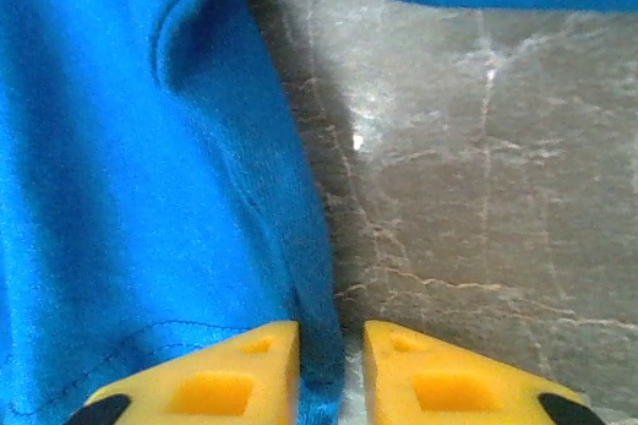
left/right + up/down from the gripper's centerline to the cloth near 127,214
(Unit: centimeters) Digits only. Count left and up as positive.
[4.2, 2.0]

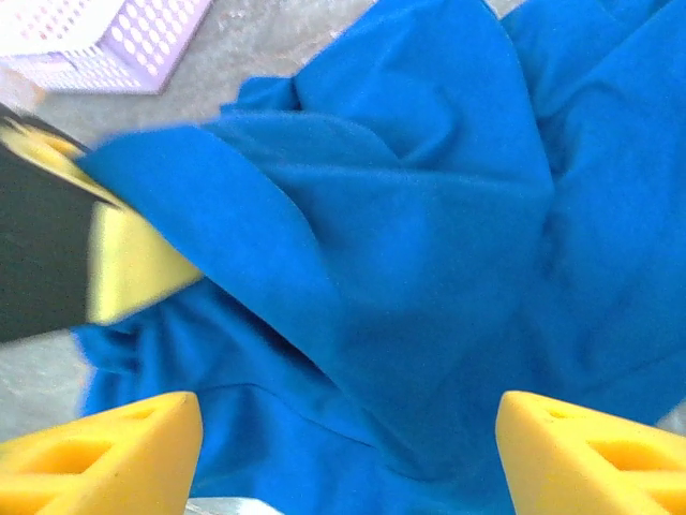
left/right + up/down from the gripper's centerline to the blue cloth near 432,222
(Unit: centimeters) Digits only. Use signs: + is left and up.
[-3.4, 1.0]

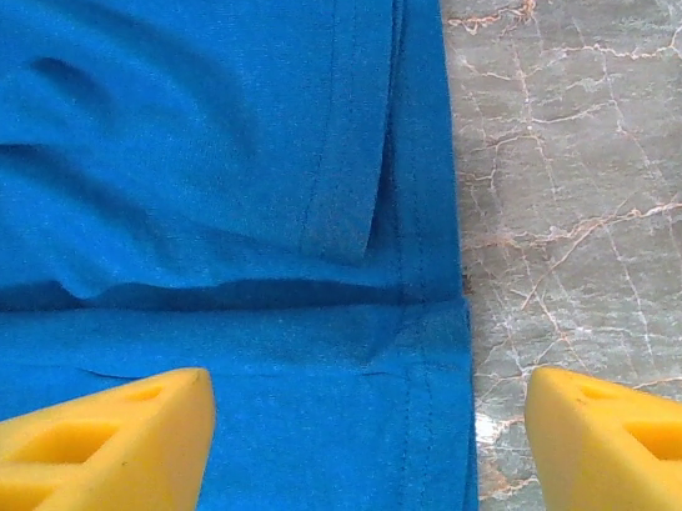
left/right + up/down from the gripper's centerline to the cloth near 207,164
(Unit: centimeters) Digits only. Positive means left and up.
[4.7, 2.1]

